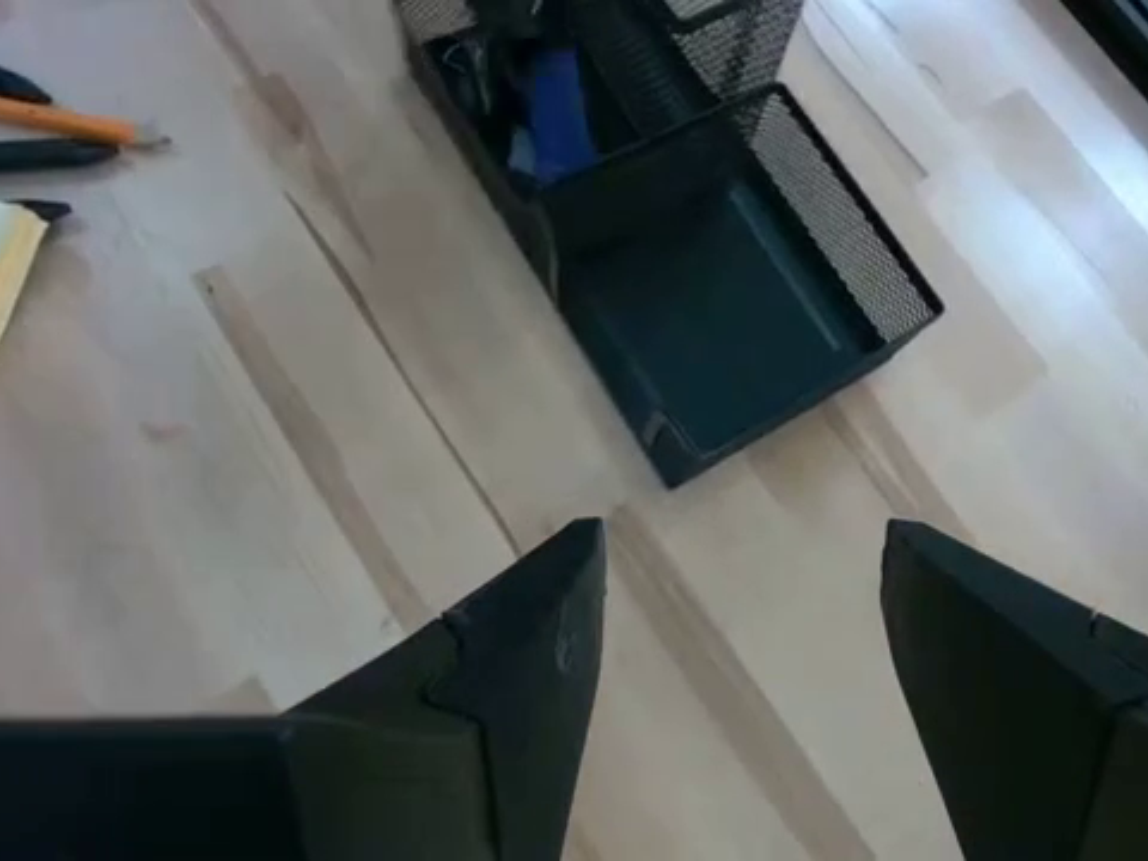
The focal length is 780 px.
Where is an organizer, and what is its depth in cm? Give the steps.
Location: (733, 283)
Opposite edges: (527, 252), (788, 92)
Size in pixels = √((788 − 527)² + (252 − 92)²) = 306 px
Real size ≈ 11.0 cm
Distance from the camera = focal length × real size / size in pixels = 780 × 11.0 / 306 = 28.0 cm
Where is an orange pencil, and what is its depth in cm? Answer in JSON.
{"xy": [37, 120], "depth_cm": 28.0}
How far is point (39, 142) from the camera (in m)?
0.28
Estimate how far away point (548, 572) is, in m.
0.09
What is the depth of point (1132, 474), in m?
0.31
